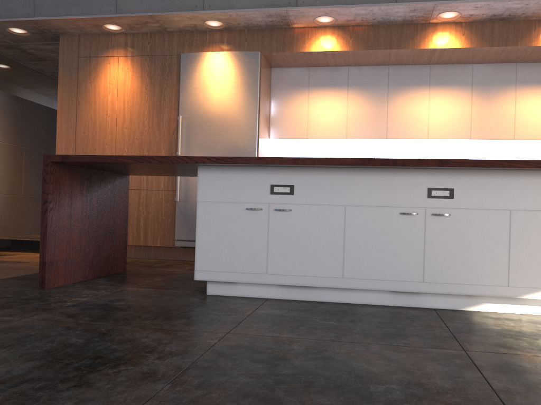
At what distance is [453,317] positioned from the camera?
2.81m

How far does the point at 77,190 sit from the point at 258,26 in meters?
2.85

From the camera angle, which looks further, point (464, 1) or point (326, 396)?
point (464, 1)

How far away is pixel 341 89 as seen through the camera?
5.77 m

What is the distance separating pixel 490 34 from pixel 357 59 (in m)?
1.43

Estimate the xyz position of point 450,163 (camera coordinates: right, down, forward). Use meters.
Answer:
(0.99, -0.31, 2.89)

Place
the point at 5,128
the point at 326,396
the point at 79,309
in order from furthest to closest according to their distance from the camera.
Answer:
1. the point at 5,128
2. the point at 79,309
3. the point at 326,396

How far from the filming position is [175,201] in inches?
217

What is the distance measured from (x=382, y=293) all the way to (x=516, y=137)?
3389mm

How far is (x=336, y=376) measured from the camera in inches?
67.2

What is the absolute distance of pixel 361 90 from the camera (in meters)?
5.73

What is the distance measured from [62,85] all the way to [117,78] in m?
0.73

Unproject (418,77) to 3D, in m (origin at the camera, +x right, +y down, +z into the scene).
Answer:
(1.53, -1.62, 5.62)

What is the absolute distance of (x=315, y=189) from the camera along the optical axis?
10.3 feet

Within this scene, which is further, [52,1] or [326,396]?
[52,1]

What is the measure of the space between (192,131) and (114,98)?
1.10 meters

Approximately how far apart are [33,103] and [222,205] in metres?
5.21

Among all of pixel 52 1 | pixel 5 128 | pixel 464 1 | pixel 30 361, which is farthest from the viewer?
pixel 5 128

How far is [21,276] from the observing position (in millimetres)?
3893

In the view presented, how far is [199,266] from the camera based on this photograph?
326cm

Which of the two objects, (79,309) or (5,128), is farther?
(5,128)

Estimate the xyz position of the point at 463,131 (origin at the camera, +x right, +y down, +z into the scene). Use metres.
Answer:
(2.04, -0.97, 5.54)

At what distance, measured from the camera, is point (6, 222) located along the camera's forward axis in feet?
21.2
